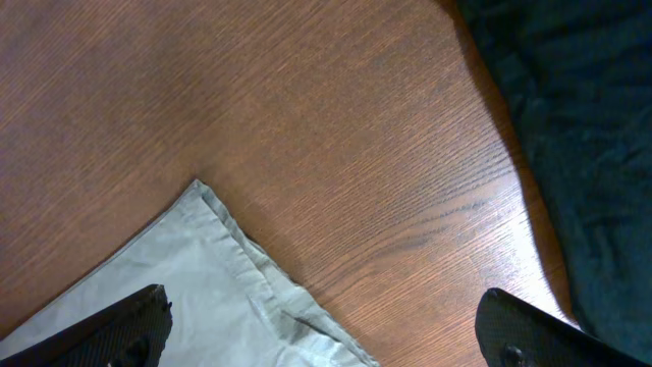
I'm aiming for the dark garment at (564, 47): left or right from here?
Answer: Right
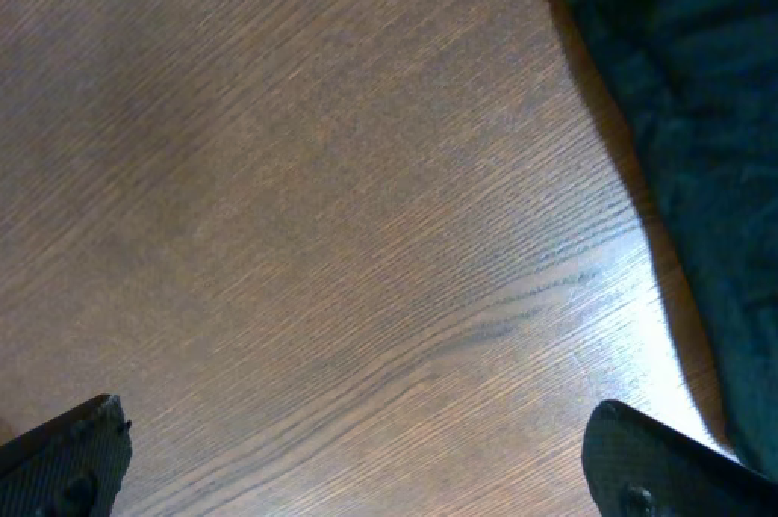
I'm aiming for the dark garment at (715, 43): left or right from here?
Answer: Right
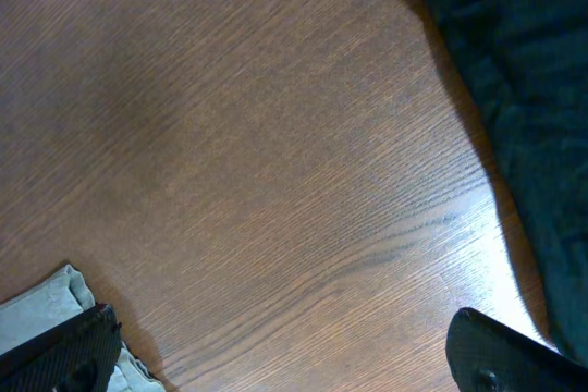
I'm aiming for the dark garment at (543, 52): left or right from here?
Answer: Right
